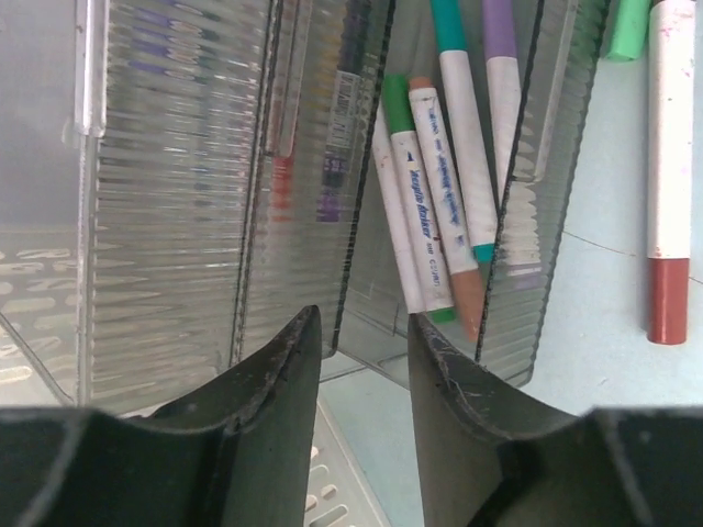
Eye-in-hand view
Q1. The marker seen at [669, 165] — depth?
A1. I'd say 15.8cm.

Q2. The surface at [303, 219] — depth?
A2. I'd say 17.6cm.

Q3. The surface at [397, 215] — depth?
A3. I'd say 22.9cm.

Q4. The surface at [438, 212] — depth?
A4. I'd say 21.5cm.

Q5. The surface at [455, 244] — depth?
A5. I'd say 21.0cm.

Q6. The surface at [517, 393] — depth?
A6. I'd say 8.3cm.

